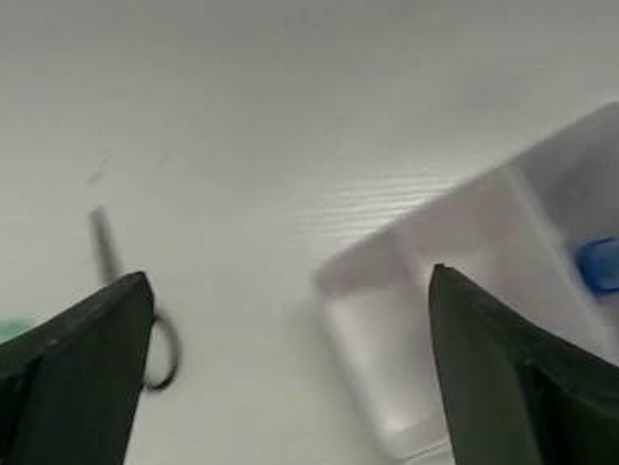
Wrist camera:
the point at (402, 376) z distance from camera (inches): 14
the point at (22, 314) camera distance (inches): 16
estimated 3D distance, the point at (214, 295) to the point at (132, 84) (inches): 6
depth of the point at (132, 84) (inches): 16
